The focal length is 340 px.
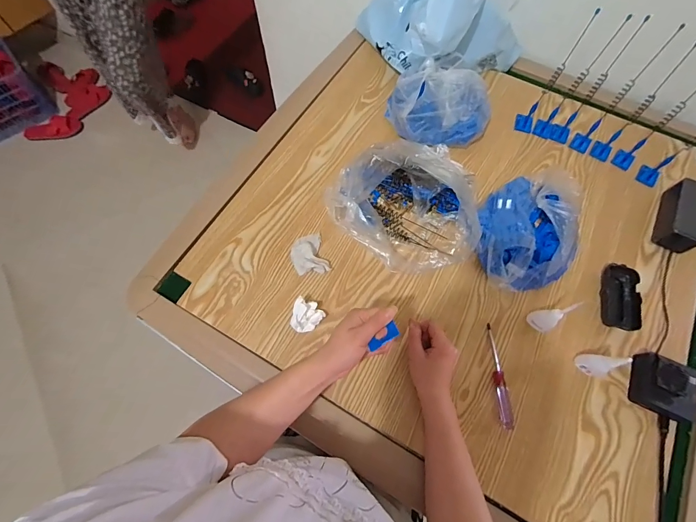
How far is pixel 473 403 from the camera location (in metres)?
0.508

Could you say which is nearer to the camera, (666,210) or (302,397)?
(302,397)

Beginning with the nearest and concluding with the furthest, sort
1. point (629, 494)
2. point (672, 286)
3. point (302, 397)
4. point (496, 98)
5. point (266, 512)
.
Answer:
point (266, 512) → point (302, 397) → point (629, 494) → point (672, 286) → point (496, 98)

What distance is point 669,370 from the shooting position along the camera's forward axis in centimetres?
48.8

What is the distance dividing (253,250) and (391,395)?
1.085ft

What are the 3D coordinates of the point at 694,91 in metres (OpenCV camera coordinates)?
(0.562, -0.276, 0.548)

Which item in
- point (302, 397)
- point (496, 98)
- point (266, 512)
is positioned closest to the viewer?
point (266, 512)

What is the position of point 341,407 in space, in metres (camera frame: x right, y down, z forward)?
(-0.009, 0.219, 0.504)

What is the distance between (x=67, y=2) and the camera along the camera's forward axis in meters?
1.079

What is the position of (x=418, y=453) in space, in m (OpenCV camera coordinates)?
(0.101, 0.273, 0.479)

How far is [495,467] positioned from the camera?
0.476 metres

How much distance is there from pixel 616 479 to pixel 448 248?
40.1cm

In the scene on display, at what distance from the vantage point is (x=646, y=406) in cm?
50.3

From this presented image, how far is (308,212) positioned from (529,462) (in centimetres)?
52.5

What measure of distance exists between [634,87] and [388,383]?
0.664 m

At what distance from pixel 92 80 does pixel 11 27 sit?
16.98 inches

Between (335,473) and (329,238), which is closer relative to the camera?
(335,473)

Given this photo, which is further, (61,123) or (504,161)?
(61,123)

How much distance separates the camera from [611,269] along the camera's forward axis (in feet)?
1.897

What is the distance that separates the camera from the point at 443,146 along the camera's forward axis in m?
0.649

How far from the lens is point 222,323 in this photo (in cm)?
54.3

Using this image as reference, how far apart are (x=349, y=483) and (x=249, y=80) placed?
1915 mm

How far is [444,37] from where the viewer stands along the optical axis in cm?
59.3
